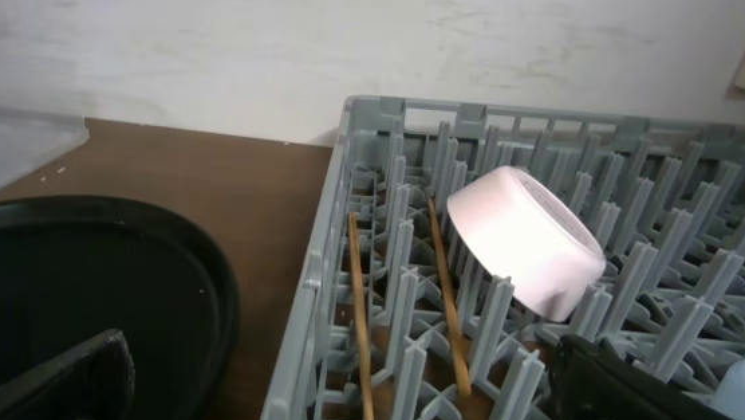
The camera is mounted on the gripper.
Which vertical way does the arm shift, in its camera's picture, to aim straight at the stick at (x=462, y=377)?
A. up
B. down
B. down
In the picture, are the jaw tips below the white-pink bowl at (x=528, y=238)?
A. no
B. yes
B. yes
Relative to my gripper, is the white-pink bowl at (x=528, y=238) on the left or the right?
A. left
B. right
B. right
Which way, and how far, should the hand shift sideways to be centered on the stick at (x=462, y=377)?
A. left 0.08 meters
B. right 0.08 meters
B. right 0.08 meters
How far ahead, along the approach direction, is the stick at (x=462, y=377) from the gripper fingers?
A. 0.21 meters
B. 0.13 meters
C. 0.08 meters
B. 0.13 meters
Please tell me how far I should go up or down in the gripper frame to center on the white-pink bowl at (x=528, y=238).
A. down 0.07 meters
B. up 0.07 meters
A. down 0.07 meters
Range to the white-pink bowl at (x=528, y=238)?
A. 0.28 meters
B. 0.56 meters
A. 0.28 meters
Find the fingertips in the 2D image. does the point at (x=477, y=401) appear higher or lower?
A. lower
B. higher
A. lower
